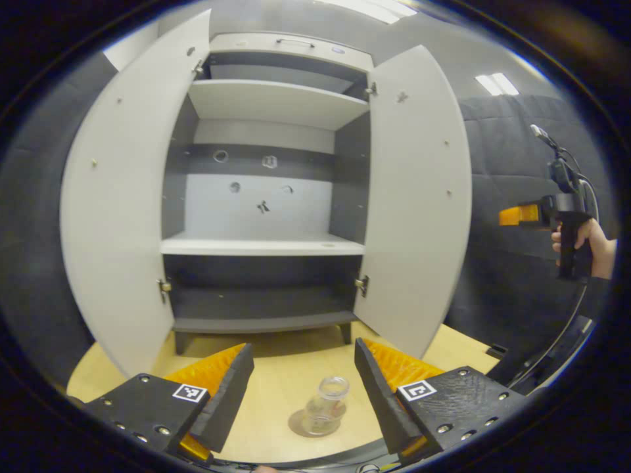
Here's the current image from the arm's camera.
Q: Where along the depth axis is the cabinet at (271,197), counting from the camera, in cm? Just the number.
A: 66.4
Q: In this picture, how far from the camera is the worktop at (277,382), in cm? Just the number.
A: 37.7
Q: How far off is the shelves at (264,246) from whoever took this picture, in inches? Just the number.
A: 17.7
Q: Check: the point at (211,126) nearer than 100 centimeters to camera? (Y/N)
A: Y
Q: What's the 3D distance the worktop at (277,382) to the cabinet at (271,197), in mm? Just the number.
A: 611
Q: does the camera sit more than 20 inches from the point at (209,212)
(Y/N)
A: Y
